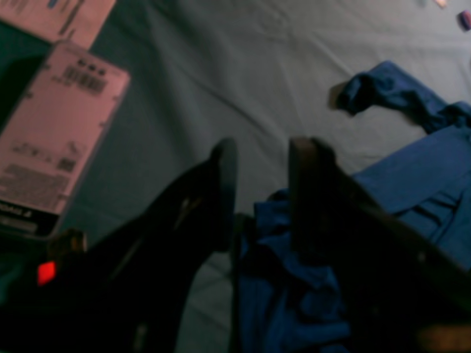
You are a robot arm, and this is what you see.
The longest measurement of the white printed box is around 0.127m.
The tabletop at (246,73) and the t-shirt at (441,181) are 0.355m apart.
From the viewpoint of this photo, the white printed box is 0.163m away.
